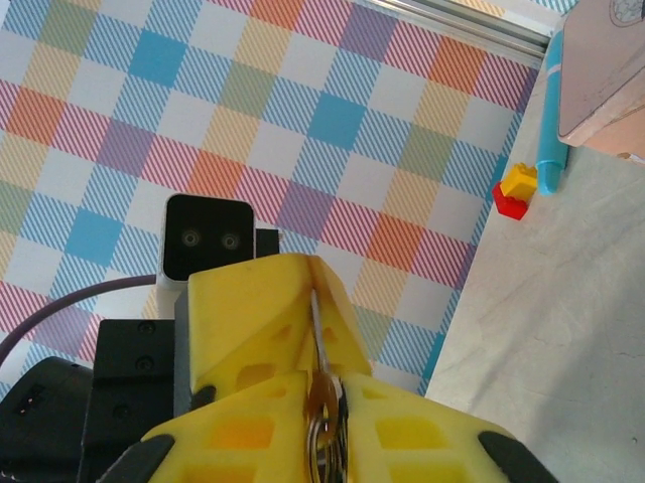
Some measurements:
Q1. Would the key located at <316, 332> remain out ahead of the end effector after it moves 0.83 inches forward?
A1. no

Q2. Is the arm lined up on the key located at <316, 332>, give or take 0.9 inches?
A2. yes

